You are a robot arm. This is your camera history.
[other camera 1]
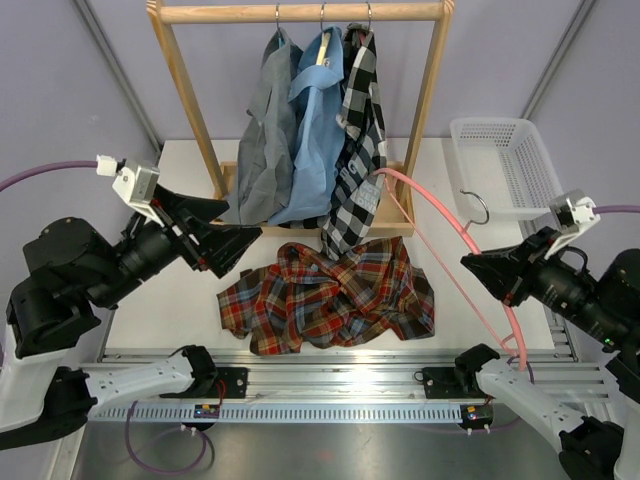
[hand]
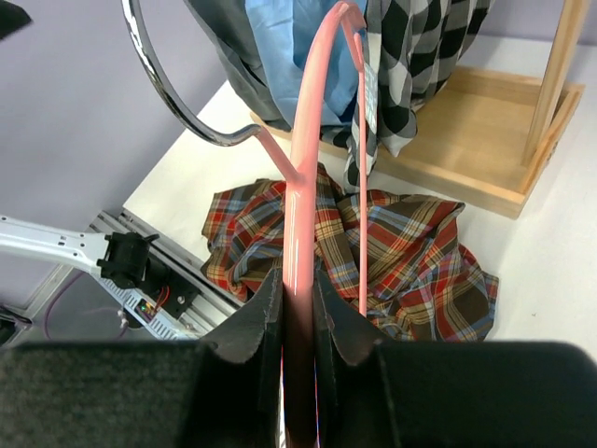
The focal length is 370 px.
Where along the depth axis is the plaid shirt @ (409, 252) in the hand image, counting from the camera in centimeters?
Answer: 49.7 cm
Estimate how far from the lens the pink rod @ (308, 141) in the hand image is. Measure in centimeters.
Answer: 13.9 cm
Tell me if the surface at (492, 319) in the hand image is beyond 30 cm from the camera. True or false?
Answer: true
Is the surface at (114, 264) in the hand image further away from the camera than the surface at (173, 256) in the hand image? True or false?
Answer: false
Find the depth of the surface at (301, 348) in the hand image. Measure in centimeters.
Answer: 11.4 cm
